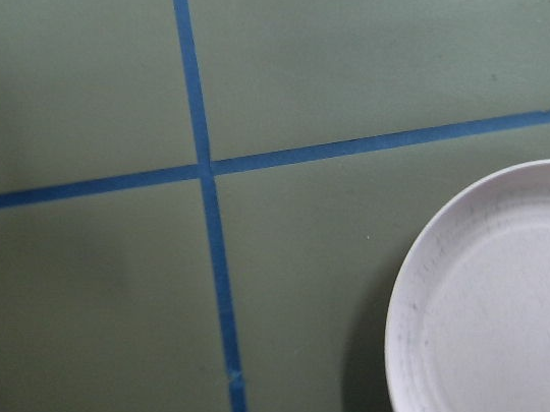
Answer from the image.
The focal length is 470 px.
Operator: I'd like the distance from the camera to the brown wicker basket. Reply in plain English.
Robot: I don't see a brown wicker basket.
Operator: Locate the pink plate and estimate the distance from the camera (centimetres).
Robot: column 512, row 320, 29.4cm
